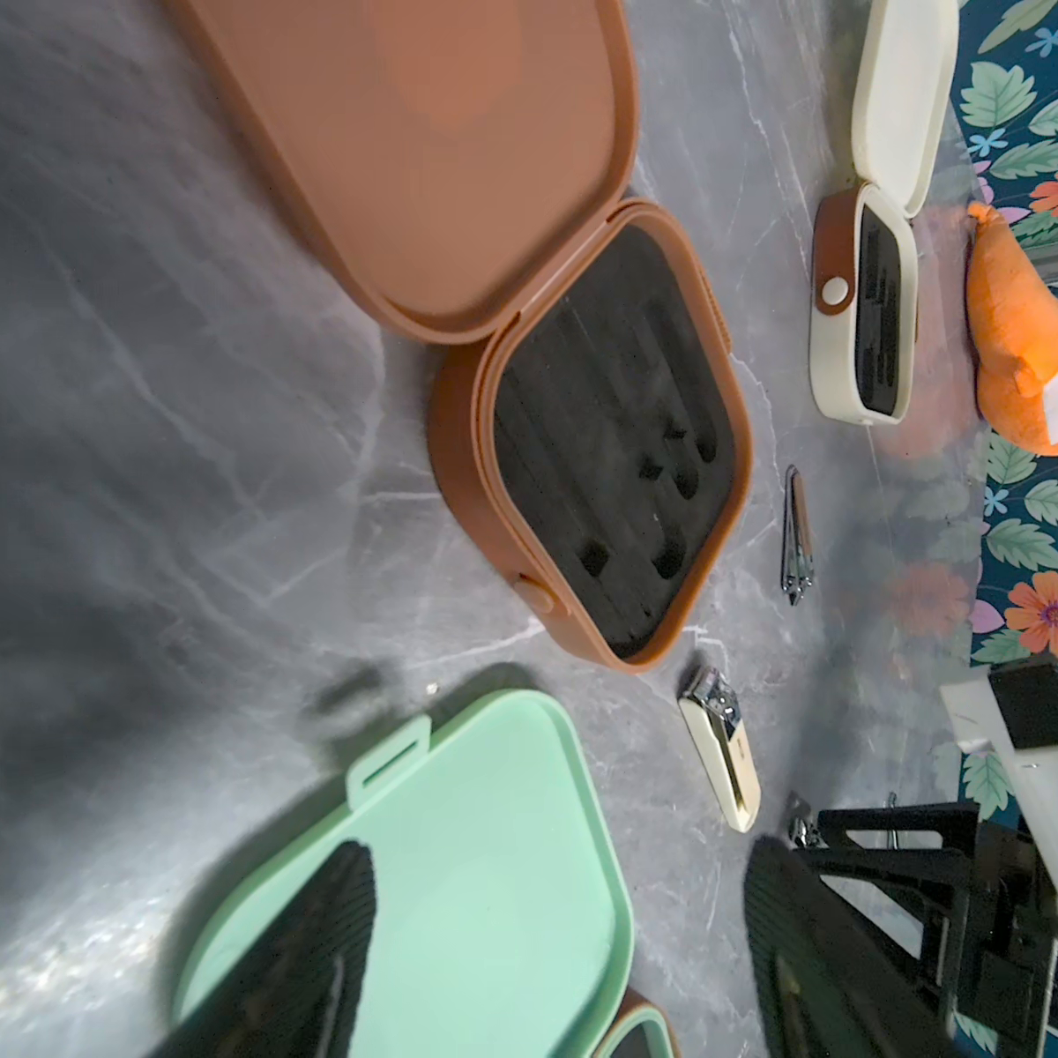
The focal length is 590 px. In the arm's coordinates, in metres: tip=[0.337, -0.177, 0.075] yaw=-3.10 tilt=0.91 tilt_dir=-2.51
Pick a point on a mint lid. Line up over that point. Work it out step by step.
Mint lid: pixel (488, 824)
Where the gripper would land: (382, 765)
Error right in the image ≈ 0.031 m
Error up in the image ≈ -0.025 m
Image right, in the arm's axes = (cos(yaw), sin(yaw)) = (cos(-3.10), sin(-3.10)) = (-0.999, -0.042)
Image up, in the arm's axes = (-sin(yaw), cos(yaw)) = (0.042, -0.999)
Move = error right × image right + error up × image up = 0.031 × (-0.999, -0.042) + (-0.025) × (0.042, -0.999) = (-0.032, 0.024) m
New position = tip + move = (0.337, -0.177) + (-0.032, 0.024) = (0.305, -0.153) m
Distance to move = √((-0.032)² + 0.024²) = 0.040 m
Lined up before moving (within 0.02 m)? 0.040 ≥ 0.02, so no
